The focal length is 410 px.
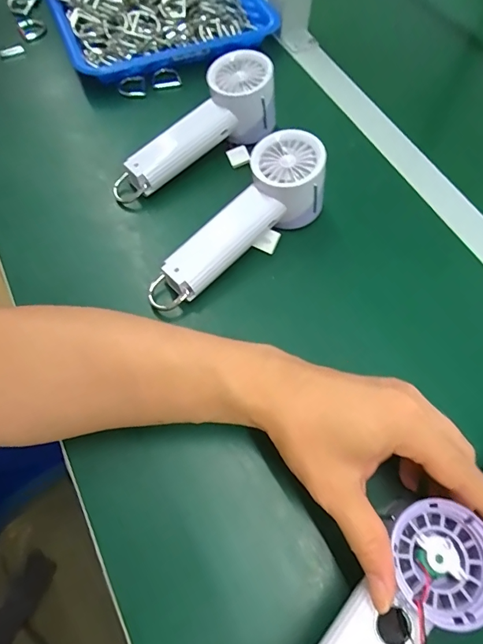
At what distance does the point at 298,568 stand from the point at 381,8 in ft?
3.396

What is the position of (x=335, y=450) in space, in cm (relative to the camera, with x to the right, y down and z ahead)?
(5.3, 7.2, 22.9)

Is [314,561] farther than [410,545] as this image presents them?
Yes

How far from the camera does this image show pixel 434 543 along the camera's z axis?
23.9cm

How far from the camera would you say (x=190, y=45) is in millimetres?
476

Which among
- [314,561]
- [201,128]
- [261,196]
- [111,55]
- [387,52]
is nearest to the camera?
[314,561]

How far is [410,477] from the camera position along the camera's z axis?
287 millimetres

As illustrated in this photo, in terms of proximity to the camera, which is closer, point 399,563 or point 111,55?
point 399,563

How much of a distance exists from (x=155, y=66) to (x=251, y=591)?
53.1cm

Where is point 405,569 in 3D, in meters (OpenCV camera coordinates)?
(0.094, 0.142, 0.234)

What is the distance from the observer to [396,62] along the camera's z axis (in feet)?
2.638

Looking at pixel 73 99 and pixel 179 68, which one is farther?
pixel 73 99

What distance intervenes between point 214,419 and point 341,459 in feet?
0.278

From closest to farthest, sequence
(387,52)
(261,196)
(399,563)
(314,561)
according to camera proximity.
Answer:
(399,563) → (314,561) → (261,196) → (387,52)

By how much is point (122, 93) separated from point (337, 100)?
247mm

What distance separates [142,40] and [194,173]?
19.4 cm

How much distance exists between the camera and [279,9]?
0.485 m

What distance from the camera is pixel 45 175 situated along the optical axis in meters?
0.409

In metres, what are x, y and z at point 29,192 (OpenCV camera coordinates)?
(-0.211, -0.129, 0.404)

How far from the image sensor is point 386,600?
216mm

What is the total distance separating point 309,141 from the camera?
13.69 inches

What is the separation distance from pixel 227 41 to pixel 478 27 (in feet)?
1.833

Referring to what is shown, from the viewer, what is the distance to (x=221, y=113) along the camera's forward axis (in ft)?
1.317
